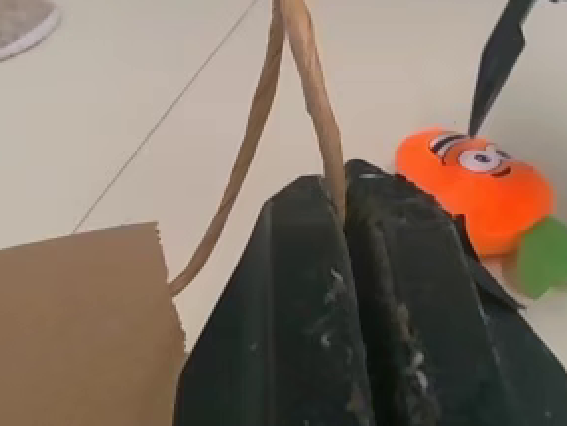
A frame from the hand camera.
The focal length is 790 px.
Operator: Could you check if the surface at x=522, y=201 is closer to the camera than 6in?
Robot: No.
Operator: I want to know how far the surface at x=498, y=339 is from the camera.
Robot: By my estimate, the surface at x=498, y=339 is 2.6in from the camera.
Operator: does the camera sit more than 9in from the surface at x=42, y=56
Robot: Yes.
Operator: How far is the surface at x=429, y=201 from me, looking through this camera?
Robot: In camera coordinates, the surface at x=429, y=201 has a depth of 3.1in.
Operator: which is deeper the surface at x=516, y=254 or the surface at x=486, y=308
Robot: Checking the surface at x=516, y=254 against the surface at x=486, y=308, the farther from the camera turns out to be the surface at x=516, y=254.
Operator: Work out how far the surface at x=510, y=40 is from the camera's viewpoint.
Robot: The surface at x=510, y=40 has a depth from the camera of 13.7in.
